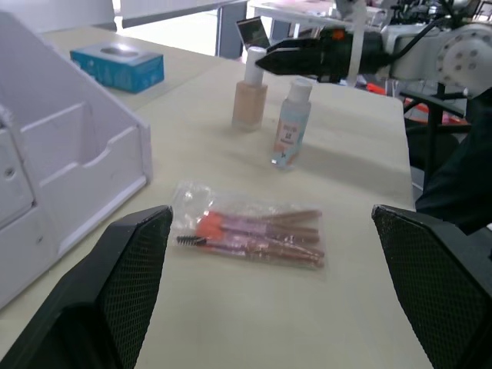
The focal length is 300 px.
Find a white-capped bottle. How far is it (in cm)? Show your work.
Pixel: (296, 107)
Edge pixels: (281, 167), (303, 78)
Apparent size = √((303 − 281)² + (167 − 78)²) = 92 px
Actual size ≈ 10.6 cm
Depth = focal length × actual size / apparent size = 300 × 10.6 / 92 = 34.6 cm
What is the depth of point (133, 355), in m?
0.068
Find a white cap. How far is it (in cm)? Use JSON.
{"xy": [254, 76], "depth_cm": 38.9}
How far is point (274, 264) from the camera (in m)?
0.244
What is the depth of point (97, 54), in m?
0.478
